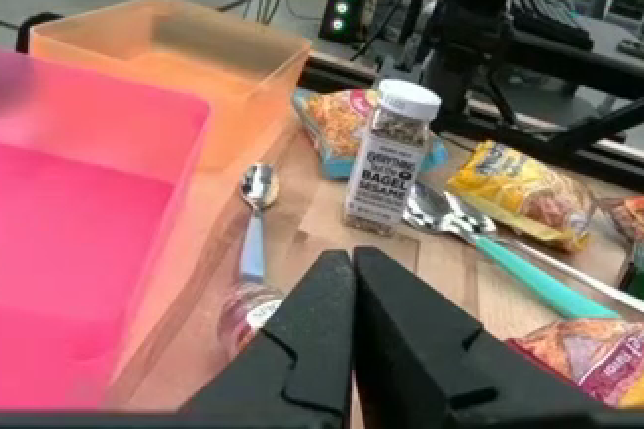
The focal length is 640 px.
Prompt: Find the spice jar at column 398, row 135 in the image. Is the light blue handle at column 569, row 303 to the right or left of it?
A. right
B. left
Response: A.

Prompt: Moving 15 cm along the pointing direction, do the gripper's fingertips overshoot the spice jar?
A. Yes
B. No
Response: B.

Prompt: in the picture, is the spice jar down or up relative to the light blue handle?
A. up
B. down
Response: A.

